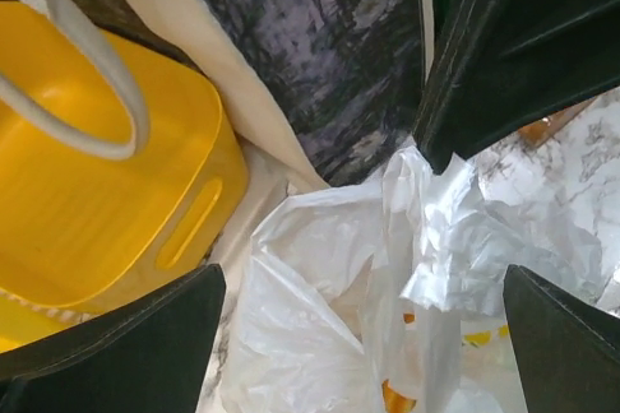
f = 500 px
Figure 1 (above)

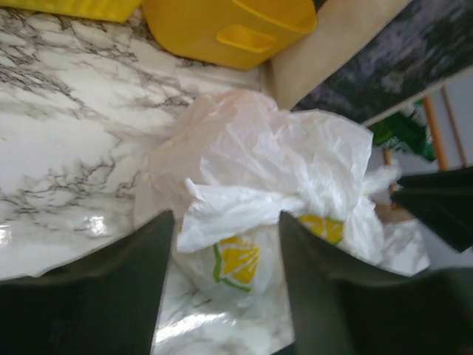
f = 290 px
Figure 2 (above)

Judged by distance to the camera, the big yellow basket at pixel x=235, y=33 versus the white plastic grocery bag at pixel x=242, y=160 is farther.
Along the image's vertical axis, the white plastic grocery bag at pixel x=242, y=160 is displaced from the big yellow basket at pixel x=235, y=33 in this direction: down.
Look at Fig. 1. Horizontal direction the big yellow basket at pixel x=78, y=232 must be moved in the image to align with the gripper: right.
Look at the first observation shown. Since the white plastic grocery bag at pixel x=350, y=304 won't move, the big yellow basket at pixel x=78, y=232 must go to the right in the image to meet it.
